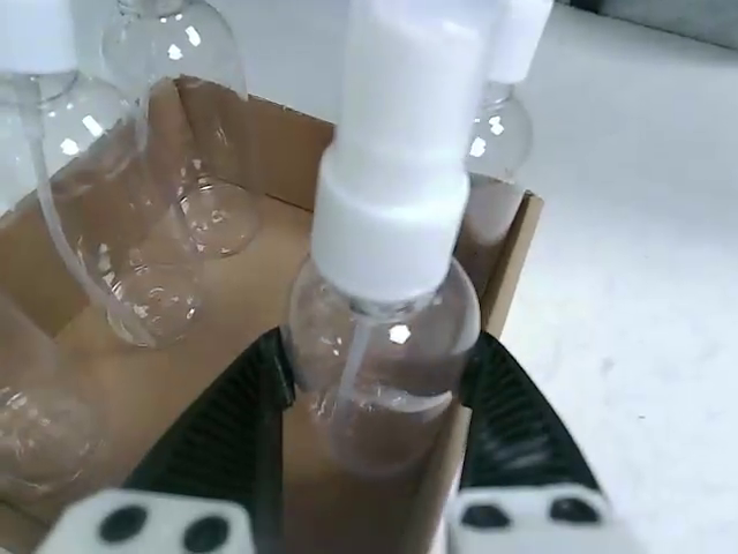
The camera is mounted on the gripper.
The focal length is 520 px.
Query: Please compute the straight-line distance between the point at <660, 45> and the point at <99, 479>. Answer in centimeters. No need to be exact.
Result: 40 cm
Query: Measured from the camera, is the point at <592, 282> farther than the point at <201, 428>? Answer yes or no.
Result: yes
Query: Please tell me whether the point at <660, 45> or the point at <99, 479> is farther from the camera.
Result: the point at <660, 45>
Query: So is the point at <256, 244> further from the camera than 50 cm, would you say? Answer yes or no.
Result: no
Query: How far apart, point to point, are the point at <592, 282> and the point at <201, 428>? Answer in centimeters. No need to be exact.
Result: 20 cm
